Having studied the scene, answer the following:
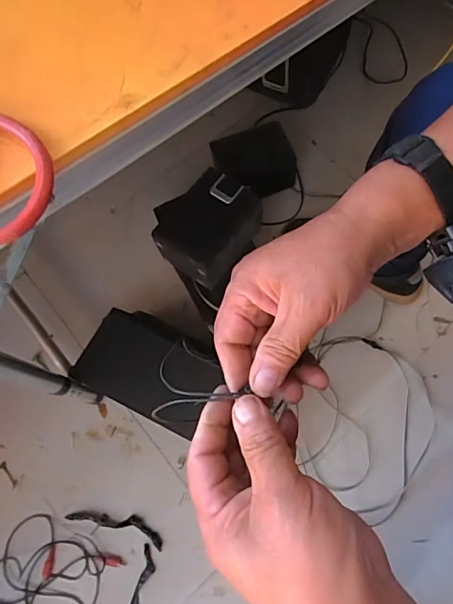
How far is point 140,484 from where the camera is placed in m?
0.74

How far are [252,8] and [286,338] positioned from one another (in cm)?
25.6

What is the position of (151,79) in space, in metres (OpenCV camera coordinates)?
(-0.051, -0.156, 0.300)

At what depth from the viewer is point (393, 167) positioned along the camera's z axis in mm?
266

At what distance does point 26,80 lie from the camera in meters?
0.31

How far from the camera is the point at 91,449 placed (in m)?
0.76

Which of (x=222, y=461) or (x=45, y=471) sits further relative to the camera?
(x=45, y=471)

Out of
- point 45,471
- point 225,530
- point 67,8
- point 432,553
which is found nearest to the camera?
point 225,530

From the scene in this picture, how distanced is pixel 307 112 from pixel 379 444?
67.7 centimetres

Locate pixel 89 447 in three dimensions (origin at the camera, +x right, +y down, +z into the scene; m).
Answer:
(-0.211, 0.229, 0.766)

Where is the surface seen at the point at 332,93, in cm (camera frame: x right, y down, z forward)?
(23.5, -46.0, 89.7)

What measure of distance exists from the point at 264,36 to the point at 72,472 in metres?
0.70

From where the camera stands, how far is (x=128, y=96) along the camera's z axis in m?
0.30

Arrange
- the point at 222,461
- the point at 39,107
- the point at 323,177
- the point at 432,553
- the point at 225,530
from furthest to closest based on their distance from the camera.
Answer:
the point at 323,177
the point at 432,553
the point at 39,107
the point at 222,461
the point at 225,530

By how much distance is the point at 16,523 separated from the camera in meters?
0.74

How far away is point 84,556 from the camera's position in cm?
71.6

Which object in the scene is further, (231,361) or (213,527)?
(231,361)

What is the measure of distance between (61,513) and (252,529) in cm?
60.7

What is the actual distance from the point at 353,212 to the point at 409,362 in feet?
1.95

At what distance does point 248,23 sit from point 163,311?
55.6cm

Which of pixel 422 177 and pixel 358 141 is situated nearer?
pixel 422 177

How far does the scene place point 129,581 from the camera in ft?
2.30

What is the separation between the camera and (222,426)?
0.912ft
